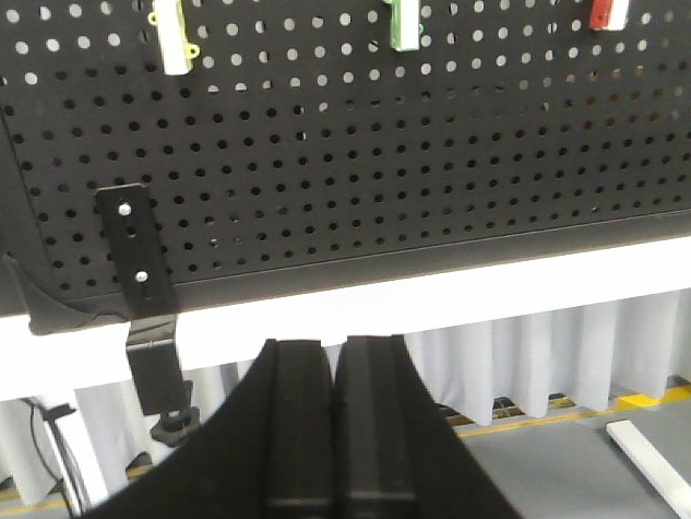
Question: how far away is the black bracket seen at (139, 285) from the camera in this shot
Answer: roughly 35.4 cm

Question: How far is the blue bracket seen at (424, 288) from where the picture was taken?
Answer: The camera can't see the blue bracket from here.

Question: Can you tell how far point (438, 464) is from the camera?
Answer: roughly 7.7 cm

